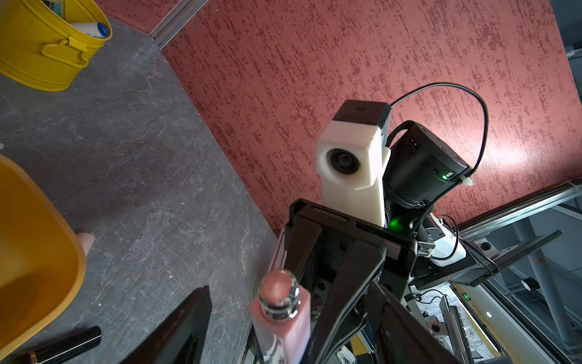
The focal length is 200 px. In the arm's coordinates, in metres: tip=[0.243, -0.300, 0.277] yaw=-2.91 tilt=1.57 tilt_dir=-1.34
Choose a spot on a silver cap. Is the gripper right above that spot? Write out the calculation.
Silver cap: at (279, 286)
Going straight down, the gripper lands at: (288, 296)
Gap right in the picture: about -0.016 m
Gap up in the picture: about -0.007 m (as if seen from straight overhead; perspective puts the point's pixel above the landing spot)
Picture right, in the arm's axes = (cos(yaw), sin(yaw)) = (cos(-2.91), sin(-2.91)) = (-0.973, -0.230)
Picture up, in the arm's axes = (-sin(yaw), cos(yaw)) = (0.230, -0.973)
Move = gap right * picture right + gap up * picture up = -0.016 * (-0.973, -0.230) + (-0.007) * (0.230, -0.973) = (0.014, 0.010) m
Goal = tip + move = (0.243, -0.300) + (0.014, 0.010) = (0.257, -0.290) m
Distance to move = sqrt(0.014^2 + 0.010^2) = 0.017 m
Lined up (within 0.02 m)? 0.017 < 0.02, so yes
